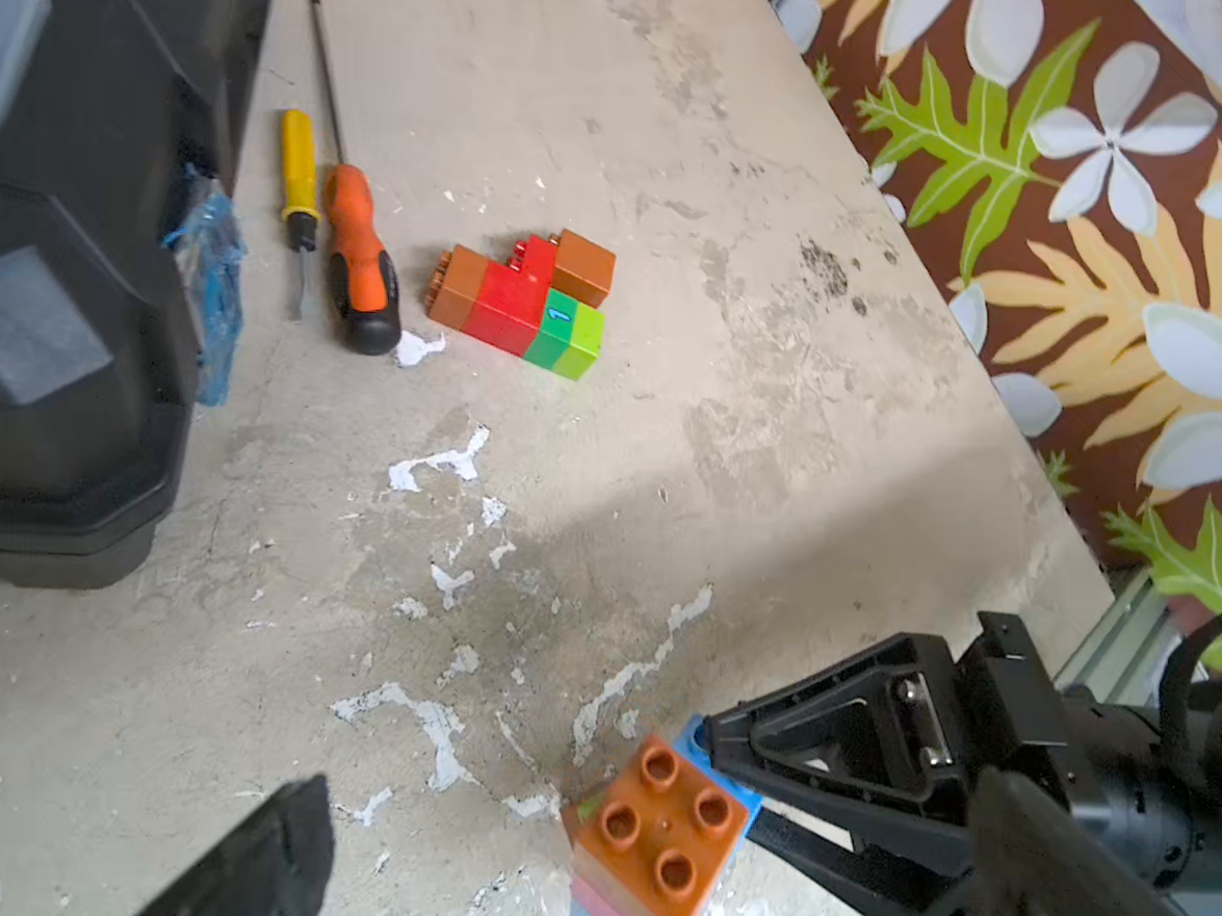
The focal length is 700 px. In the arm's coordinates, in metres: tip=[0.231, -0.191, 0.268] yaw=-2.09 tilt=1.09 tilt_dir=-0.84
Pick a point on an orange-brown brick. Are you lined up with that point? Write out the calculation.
Orange-brown brick: pixel (658, 828)
Where the gripper would land if lowered straight down: (338, 854)
Gap right in the picture ≈ 0.043 m
Gap up in the picture ≈ 0.003 m
Picture right, in the arm's axes = (cos(yaw), sin(yaw)) = (cos(-2.09), sin(-2.09)) = (-0.496, -0.868)
Picture up, in the arm's axes = (-sin(yaw), cos(yaw)) = (0.868, -0.496)
Move = gap right · picture right + gap up · picture up = 0.043 · (-0.496, -0.868) + 0.003 · (0.868, -0.496) = (-0.019, -0.039) m
New position = tip + move = (0.231, -0.191) + (-0.019, -0.039) = (0.212, -0.230) m
Length of the move = √((-0.019)² + (-0.039)²) = 0.043 m
Lined up (within 0.02 m)? 0.043 ≥ 0.02, so no
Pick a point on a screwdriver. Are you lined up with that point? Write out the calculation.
Screwdriver: pixel (297, 130)
Where the gripper would land if lowered straight down: (338, 854)
Gap right in the picture ≈ -0.096 m
Gap up in the picture ≈ 0.329 m
Picture right, in the arm's axes = (cos(yaw), sin(yaw)) = (cos(-2.09), sin(-2.09)) = (-0.496, -0.868)
Picture up, in the arm's axes = (-sin(yaw), cos(yaw)) = (0.868, -0.496)
Move = gap right · picture right + gap up · picture up = -0.096 · (-0.496, -0.868) + 0.329 · (0.868, -0.496) = (0.333, -0.080) m
New position = tip + move = (0.231, -0.191) + (0.333, -0.080) = (0.564, -0.271) m
Length of the move = √(0.333² + (-0.080)²) = 0.342 m
Lined up (within 0.02 m)? 0.342 ≥ 0.02, so no
